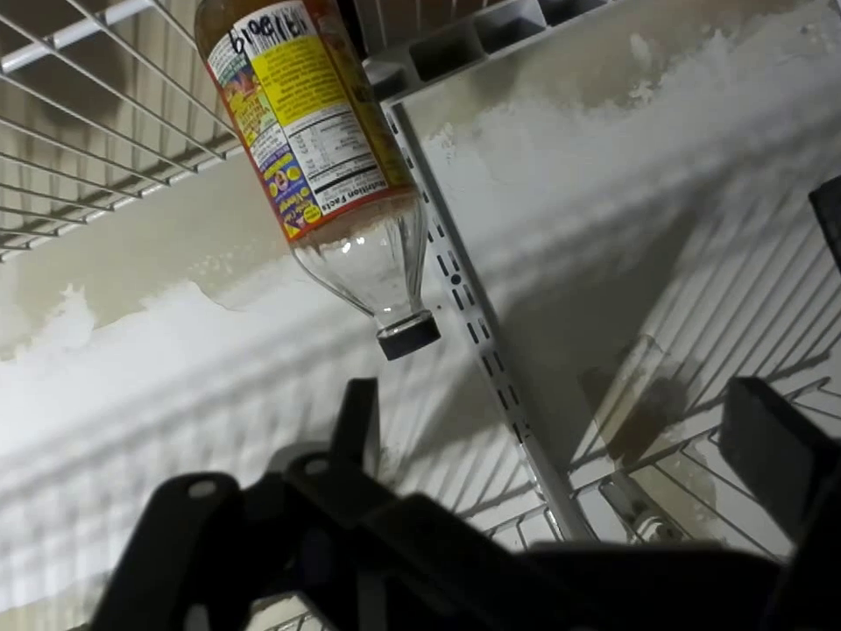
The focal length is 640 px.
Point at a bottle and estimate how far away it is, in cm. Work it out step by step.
Location: (316, 124)
Endpoints: (266, 194), (391, 136)
Apparent span = sqrt((391 - 266)^2 + (194 - 136)^2) = 138 px
True span ≈ 6.3 cm
Distance = focal length * true span / apparent span = 640 * 6.3 / 138 = 29.2 cm
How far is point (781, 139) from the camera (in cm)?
54.6
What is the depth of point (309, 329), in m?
0.560
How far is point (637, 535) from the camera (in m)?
0.528
